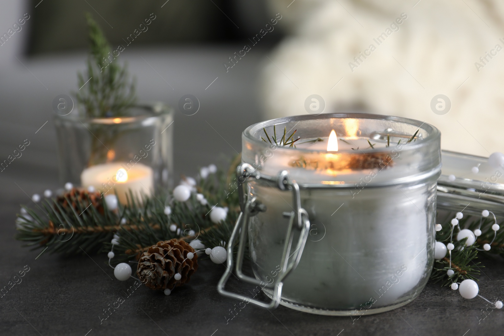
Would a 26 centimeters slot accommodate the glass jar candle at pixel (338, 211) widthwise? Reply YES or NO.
YES
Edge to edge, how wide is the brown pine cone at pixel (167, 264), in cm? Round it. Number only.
3
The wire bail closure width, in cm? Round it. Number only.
4
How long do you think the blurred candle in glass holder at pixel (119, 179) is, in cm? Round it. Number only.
5
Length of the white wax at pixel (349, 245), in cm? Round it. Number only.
9
